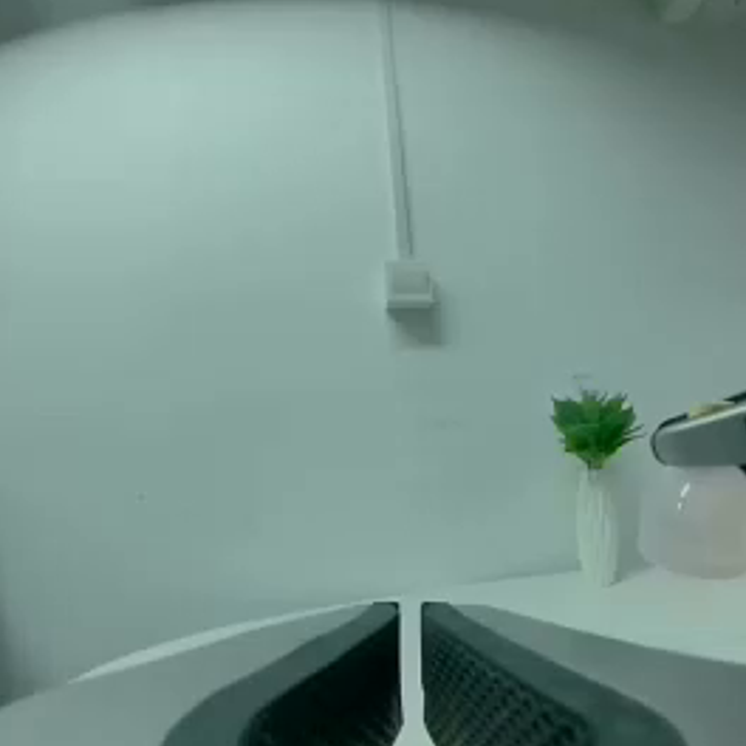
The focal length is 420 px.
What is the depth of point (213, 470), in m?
0.74
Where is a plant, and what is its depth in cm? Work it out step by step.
Location: (594, 425)
Edges: (585, 391), (609, 458)
Apparent span = sqrt((609 - 585)^2 + (458 - 391)^2) = 71 px
Real span ≈ 12.2 cm
Depth = focal length * real span / apparent span = 420 * 12.2 / 71 = 72.2 cm
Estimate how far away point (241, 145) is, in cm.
80.0
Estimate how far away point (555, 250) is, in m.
0.88
